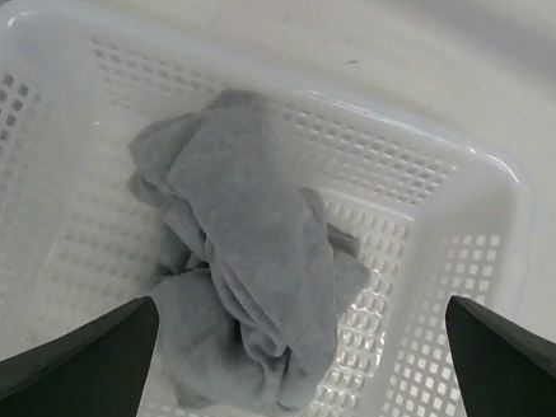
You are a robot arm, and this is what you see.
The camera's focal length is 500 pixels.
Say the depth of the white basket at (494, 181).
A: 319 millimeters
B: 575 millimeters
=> A
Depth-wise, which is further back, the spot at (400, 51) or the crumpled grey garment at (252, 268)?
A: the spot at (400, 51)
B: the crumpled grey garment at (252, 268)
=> A
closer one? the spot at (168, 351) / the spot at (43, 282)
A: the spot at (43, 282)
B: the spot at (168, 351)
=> B
